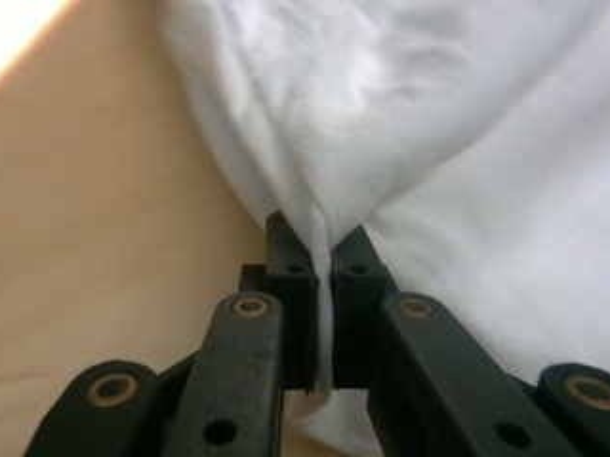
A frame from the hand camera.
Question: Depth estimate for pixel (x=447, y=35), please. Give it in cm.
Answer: 19.4 cm

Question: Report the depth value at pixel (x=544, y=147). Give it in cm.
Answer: 18.1 cm

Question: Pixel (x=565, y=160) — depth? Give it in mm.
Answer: 179 mm

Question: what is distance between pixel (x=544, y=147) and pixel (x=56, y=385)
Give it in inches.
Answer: 8.3 in

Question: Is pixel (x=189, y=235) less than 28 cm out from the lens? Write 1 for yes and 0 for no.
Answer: 1

